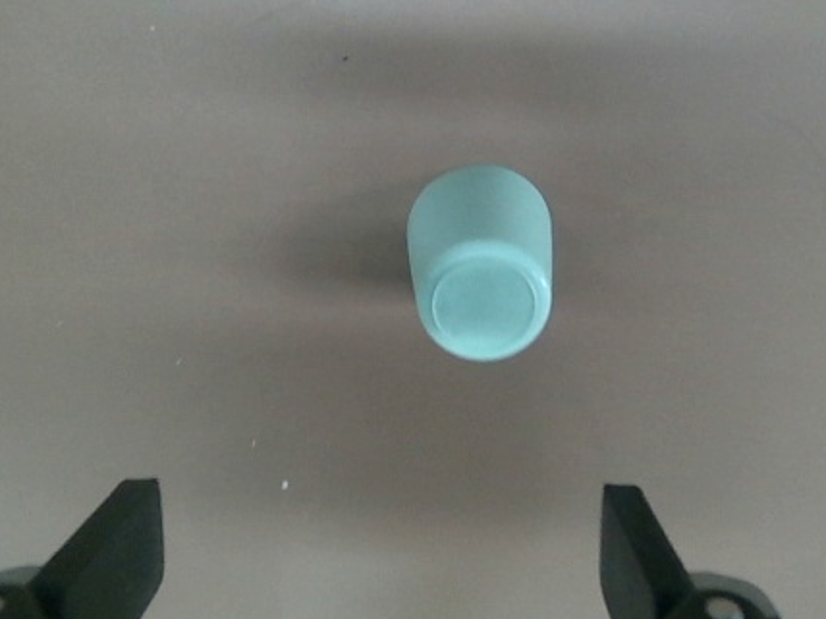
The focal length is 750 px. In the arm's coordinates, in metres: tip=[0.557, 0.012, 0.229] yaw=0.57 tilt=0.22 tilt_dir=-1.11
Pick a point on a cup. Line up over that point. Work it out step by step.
Cup: at (481, 265)
Spot straight below the gripper: (420, 229)
Offset right in the image ~ 0.026 m
Offset up in the image ~ -0.001 m
Image right, in the arm's axes = (cos(yaw), sin(yaw)) = (cos(0.57), sin(0.57)) = (0.842, 0.540)
Image up, in the arm's axes = (-sin(yaw), cos(yaw)) = (-0.540, 0.842)
Move = offset right * image right + offset up * image up = 0.026 * (0.842, 0.540) + (-0.001) * (-0.540, 0.842) = (0.022, 0.013) m
Goal = tip + move = (0.557, 0.012) + (0.022, 0.013) = (0.579, 0.025) m
Length of the move = sqrt(0.022**2 + 0.013**2) = 0.026 m
Already lined up (within 0.02 m)? 0.026 >= 0.02, so no
